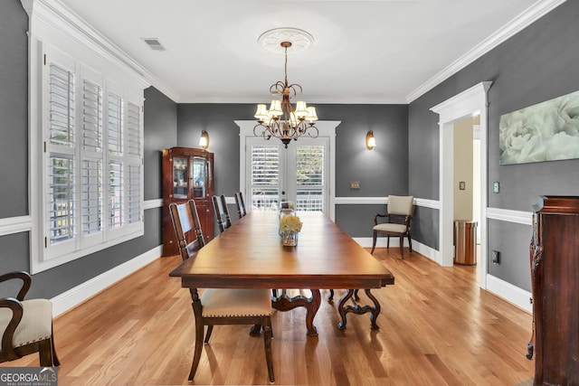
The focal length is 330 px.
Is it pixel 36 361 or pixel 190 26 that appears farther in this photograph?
pixel 190 26

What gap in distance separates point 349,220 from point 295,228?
13.2ft

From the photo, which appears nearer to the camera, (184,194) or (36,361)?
(36,361)

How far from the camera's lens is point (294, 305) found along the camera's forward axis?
2.48 meters

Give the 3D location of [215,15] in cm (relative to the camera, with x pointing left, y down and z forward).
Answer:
(68, -164, 301)

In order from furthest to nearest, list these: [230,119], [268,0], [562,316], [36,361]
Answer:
1. [230,119]
2. [268,0]
3. [36,361]
4. [562,316]

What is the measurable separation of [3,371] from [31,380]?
21 cm

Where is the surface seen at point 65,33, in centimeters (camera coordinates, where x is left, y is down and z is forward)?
(205, -146, 297)

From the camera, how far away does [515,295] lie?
3.17 metres

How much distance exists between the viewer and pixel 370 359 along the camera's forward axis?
216cm

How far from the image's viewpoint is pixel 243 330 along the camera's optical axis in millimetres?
2586

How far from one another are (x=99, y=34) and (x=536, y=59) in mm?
4209

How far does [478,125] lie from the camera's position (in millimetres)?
5836

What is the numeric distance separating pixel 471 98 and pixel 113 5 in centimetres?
389

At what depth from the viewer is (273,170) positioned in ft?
19.6

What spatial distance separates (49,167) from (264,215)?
7.34ft

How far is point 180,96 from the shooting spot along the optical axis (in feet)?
18.9

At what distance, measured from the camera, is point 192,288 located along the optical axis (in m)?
1.74

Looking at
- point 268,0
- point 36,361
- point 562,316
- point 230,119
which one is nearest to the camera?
point 562,316

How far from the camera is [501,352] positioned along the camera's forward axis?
89.4 inches

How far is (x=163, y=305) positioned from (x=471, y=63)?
4.37m

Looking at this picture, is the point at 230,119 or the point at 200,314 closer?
the point at 200,314

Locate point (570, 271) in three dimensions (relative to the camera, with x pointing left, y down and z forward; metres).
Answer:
(-1.35, 0.38, 1.56)
